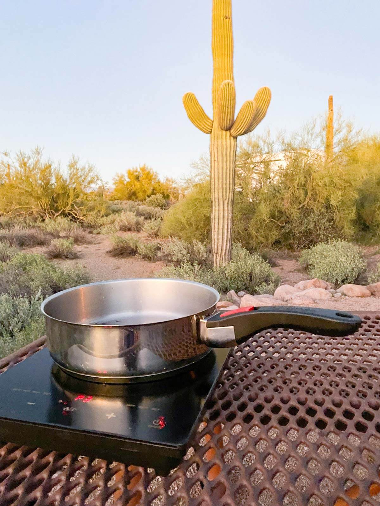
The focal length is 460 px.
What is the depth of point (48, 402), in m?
0.55
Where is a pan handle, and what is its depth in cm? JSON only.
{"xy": [273, 317], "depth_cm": 56.2}
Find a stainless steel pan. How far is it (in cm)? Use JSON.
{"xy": [160, 326], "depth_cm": 57.4}
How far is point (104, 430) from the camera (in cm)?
49.9
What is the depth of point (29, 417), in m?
0.52
